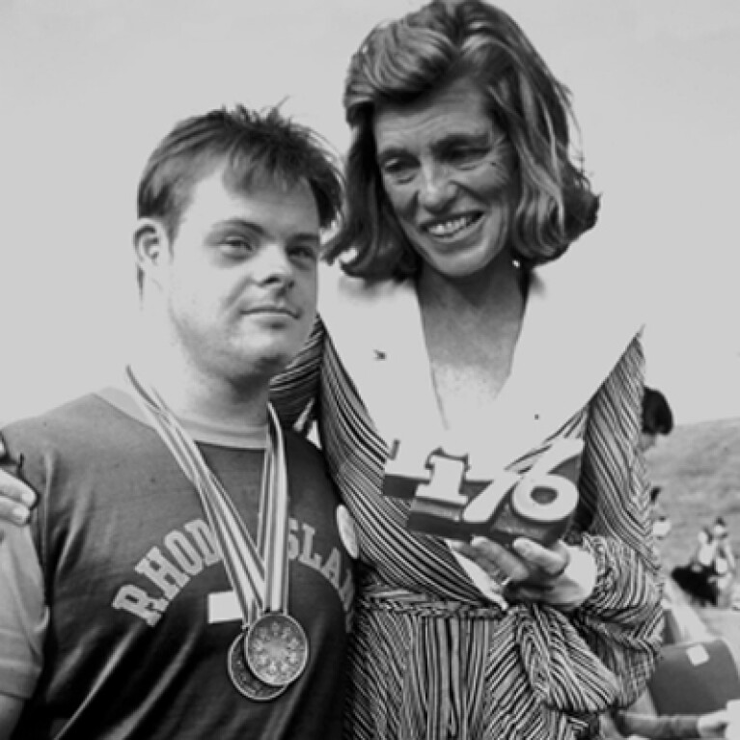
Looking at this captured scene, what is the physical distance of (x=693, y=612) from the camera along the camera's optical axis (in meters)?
3.28

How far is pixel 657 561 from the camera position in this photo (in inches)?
55.2

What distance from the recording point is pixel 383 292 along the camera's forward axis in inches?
57.2

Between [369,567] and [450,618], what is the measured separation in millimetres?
111

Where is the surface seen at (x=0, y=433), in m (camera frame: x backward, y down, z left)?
(-1.12, 0.06, 0.35)

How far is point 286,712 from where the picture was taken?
1.12 m

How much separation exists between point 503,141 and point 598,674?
61 centimetres

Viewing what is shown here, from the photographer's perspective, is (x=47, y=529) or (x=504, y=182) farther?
(x=504, y=182)

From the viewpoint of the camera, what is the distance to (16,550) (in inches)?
41.1

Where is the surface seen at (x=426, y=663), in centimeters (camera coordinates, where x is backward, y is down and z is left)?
(-126, 32, -6)

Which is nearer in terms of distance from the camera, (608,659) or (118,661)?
(118,661)

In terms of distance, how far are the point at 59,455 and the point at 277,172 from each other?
382mm

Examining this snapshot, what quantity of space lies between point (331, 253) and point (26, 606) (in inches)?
24.3

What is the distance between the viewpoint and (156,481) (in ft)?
3.75

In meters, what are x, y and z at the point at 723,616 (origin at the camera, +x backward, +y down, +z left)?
(-3.37, 0.71, -1.01)

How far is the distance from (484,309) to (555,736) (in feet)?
1.65

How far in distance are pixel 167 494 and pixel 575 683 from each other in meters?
0.48

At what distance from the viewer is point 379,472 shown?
1.32 metres

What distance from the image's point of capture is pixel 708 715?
9.18ft

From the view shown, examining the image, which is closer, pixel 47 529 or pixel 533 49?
pixel 47 529

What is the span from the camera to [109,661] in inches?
42.4
